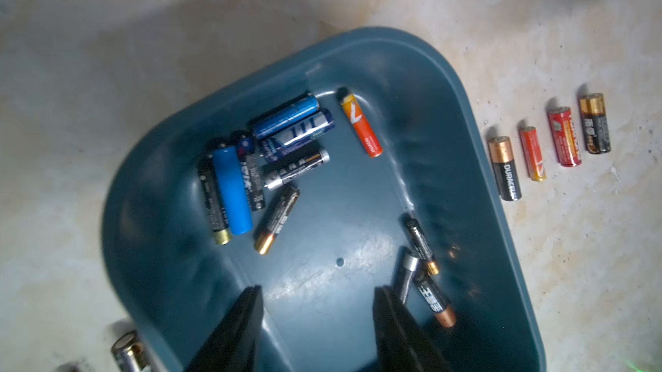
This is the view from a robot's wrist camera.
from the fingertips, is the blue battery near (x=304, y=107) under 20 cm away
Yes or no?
Yes.
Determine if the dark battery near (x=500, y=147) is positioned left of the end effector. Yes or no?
No.
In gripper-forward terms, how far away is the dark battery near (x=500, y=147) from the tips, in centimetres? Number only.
12.0
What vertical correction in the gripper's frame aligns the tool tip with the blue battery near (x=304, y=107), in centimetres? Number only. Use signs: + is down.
-4.4
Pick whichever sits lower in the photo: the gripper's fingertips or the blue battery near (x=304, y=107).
The gripper's fingertips.
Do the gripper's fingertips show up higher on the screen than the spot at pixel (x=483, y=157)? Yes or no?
No.
